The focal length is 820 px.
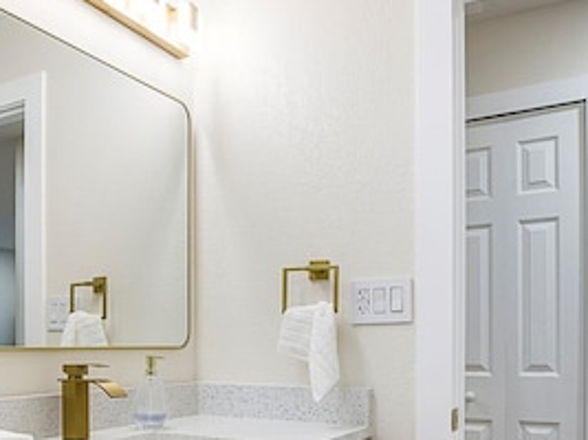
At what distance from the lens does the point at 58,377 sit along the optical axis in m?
1.88

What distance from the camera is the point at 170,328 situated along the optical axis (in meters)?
2.30

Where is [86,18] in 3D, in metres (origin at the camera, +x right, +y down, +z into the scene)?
(-0.54, -0.53, 2.09)

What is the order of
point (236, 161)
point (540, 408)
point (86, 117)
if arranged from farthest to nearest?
point (540, 408) → point (236, 161) → point (86, 117)

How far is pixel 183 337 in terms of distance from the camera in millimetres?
2358

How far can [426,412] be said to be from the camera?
208 cm

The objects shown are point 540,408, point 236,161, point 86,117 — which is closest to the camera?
point 86,117

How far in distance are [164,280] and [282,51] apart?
29.1 inches

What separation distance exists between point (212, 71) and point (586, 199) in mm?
1356

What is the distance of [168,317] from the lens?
2.29 meters

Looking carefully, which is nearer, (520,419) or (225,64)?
(225,64)

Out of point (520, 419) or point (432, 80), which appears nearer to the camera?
point (432, 80)

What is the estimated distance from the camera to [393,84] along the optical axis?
2.20m

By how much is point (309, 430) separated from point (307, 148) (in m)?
0.77

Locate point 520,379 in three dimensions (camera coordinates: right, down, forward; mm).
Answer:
(787, 567, 3009)

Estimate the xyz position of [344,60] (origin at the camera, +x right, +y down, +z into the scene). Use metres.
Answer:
(0.13, -0.43, 2.28)

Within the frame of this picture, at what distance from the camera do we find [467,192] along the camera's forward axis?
10.4 ft

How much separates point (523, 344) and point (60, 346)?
1.77 m

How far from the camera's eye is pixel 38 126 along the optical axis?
1872 millimetres

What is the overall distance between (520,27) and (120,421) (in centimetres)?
205

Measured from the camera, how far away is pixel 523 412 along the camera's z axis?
9.83 feet

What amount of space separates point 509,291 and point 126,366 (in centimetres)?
153

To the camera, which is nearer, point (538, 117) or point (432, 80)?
point (432, 80)
